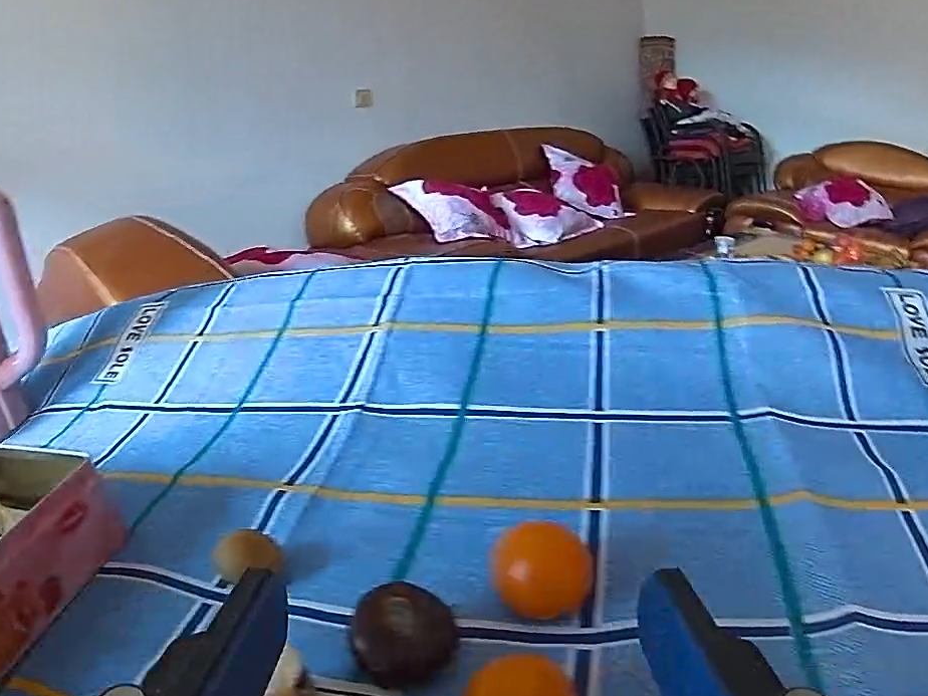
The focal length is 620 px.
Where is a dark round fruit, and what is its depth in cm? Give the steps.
Position in the image: (404, 632)
Endpoints: (355, 656), (449, 609)
Span in the image = √((449 − 355)² + (656 − 609)²) = 105 px
Actual span ≈ 3.5 cm
Depth = focal length × actual span / span in the image = 620 × 3.5 / 105 = 20.7 cm
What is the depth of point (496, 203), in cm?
249.9
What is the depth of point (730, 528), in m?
0.244
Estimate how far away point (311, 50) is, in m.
2.352
